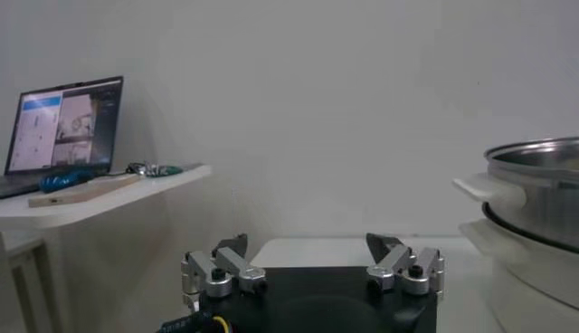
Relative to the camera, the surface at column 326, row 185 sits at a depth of 72.8 cm.
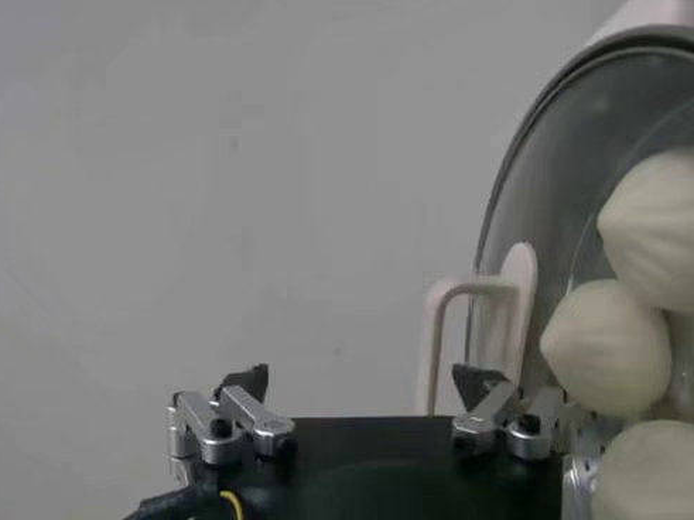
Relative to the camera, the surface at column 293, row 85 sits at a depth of 50.8 cm.
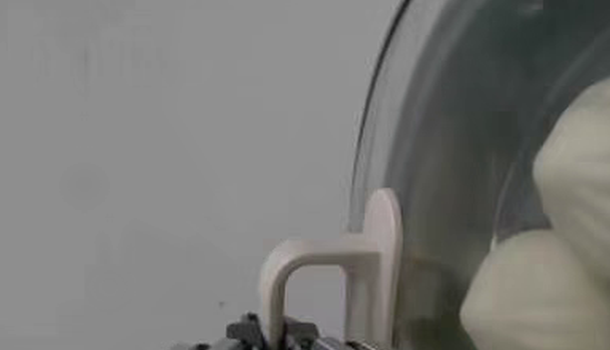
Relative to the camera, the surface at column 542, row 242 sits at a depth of 24.8 cm.
